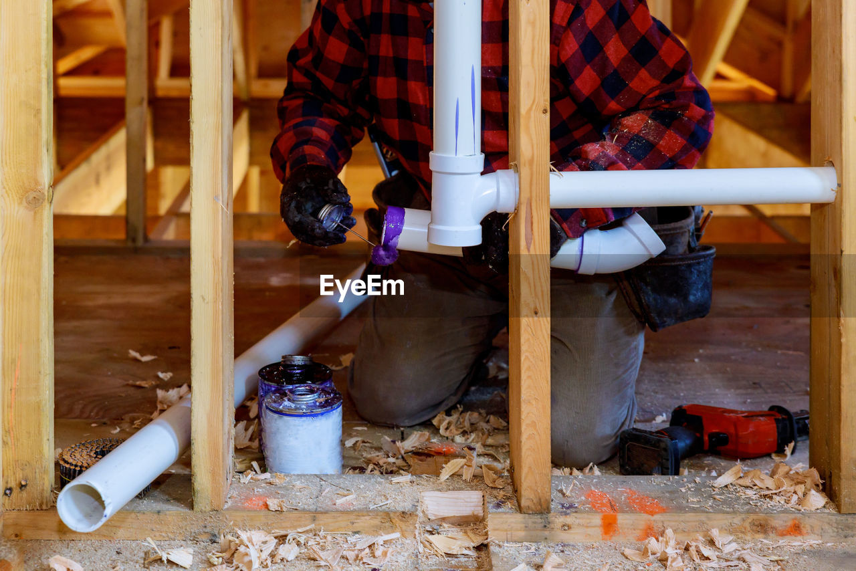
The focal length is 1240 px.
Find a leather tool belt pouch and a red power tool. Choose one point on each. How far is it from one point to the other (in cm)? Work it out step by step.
Leather tool belt pouch: pixel (671, 272), depth ≈ 164.9 cm
Red power tool: pixel (709, 436), depth ≈ 157.4 cm
Difference across the image ≈ 21.2 cm
Depth difference = 164.9 - 157.4 = 7.5 cm
Straight-line distance = sqrt(difference across the image^2 + depth difference^2) = sqrt(21.2^2 + 7.5^2) = 22.5 cm
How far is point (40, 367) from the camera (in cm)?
129.9
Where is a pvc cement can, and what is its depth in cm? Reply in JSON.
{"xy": [302, 430], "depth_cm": 140.8}
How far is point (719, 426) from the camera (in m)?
1.576
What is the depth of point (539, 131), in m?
1.240
